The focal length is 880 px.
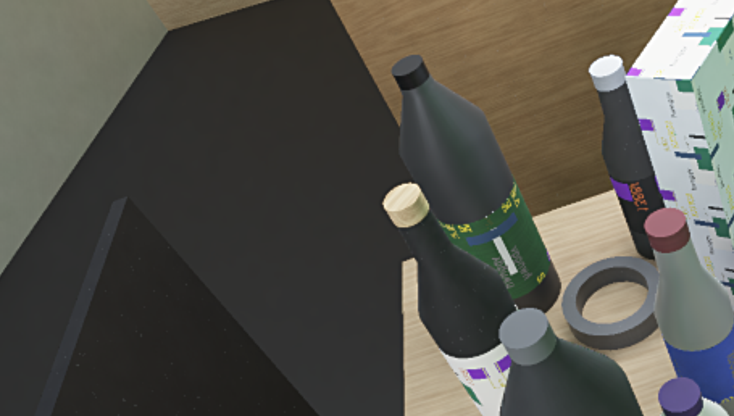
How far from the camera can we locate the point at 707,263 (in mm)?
783

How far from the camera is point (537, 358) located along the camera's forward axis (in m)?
0.493

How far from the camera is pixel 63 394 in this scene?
839 mm

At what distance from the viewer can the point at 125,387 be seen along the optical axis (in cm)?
92.2

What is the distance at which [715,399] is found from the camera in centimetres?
69.9

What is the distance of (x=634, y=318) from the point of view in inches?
32.71

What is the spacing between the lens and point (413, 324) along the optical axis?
1.004 m

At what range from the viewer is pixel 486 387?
2.446ft

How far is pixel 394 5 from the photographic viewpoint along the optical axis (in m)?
1.246
